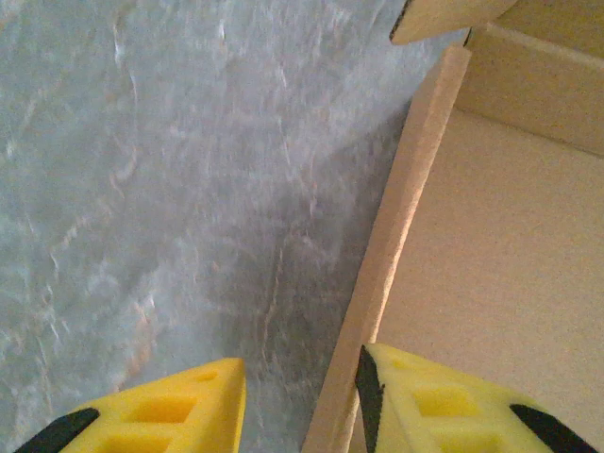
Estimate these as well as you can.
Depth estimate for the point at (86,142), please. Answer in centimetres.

13.4 cm

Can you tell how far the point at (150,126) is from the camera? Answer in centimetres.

13.5 cm

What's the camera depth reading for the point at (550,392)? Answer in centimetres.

13.9 cm

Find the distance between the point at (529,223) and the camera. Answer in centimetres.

13.8 cm

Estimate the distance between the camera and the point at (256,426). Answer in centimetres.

13.6 cm

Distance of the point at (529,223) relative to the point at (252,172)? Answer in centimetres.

10.5 cm

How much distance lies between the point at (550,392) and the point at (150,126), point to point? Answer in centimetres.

17.9 cm

